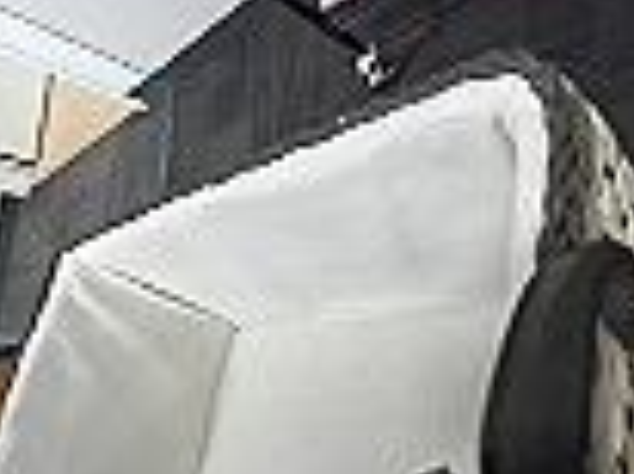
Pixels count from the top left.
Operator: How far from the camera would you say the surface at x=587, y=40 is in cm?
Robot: 88.2 centimeters.
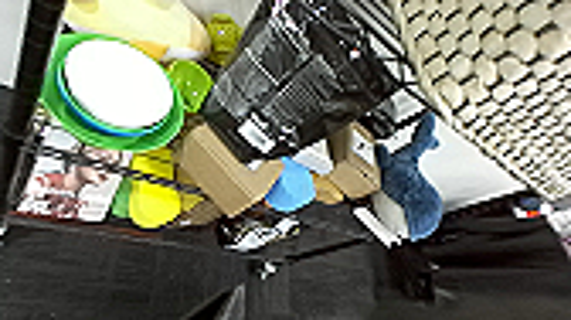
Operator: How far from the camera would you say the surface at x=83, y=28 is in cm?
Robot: 51.4 centimeters.
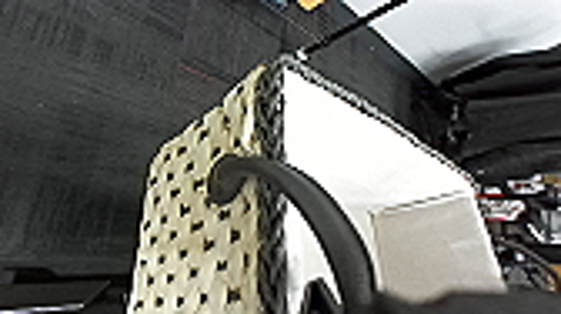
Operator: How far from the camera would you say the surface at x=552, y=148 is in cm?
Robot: 121.1 centimeters.
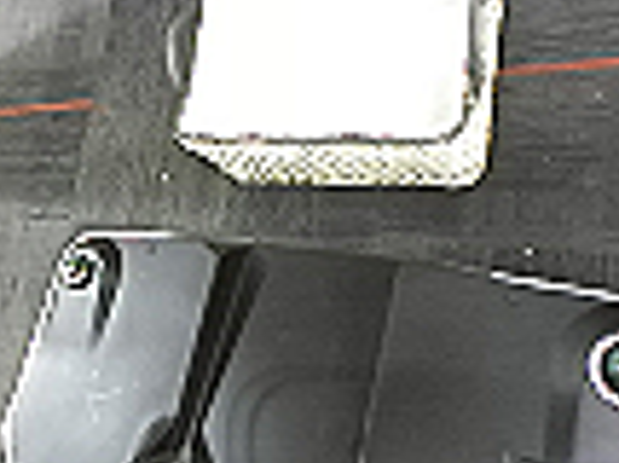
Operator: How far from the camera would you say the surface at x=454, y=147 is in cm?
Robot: 58.2 centimeters.
